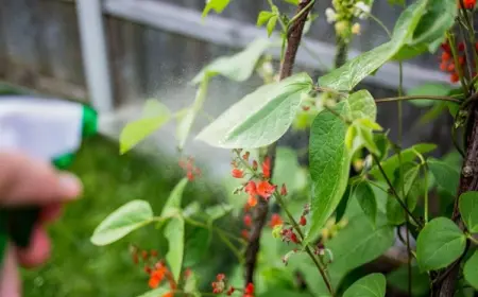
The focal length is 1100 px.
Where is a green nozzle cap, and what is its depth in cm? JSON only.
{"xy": [89, 121], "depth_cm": 74.7}
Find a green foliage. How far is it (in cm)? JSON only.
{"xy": [258, 116], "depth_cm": 81.9}
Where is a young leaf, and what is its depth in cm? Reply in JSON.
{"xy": [327, 164], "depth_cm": 81.2}
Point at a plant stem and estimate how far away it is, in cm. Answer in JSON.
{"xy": [417, 98], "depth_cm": 86.1}
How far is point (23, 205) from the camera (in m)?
0.699
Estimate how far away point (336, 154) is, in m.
0.811
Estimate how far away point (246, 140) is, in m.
0.811
